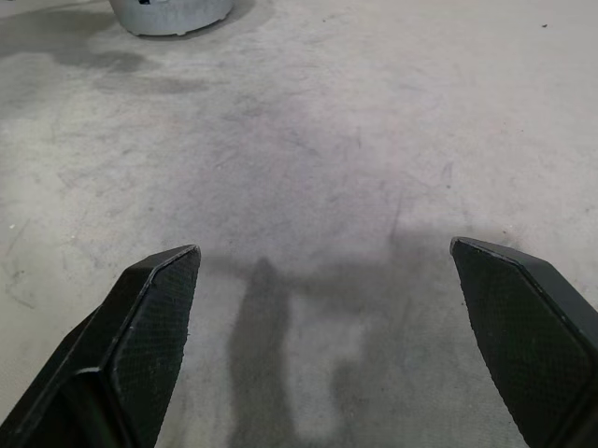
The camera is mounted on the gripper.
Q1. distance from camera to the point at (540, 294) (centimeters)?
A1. It's about 6.8 centimeters away.

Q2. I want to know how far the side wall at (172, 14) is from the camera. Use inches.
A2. The side wall at (172, 14) sits about 10.8 inches away.

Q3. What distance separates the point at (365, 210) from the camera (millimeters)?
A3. Its depth is about 175 millimeters.

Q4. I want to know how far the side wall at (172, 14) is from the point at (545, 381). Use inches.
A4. It comes to 12.2 inches.

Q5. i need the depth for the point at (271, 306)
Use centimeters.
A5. That's 14.6 centimeters.

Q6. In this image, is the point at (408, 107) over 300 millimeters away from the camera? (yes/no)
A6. No.

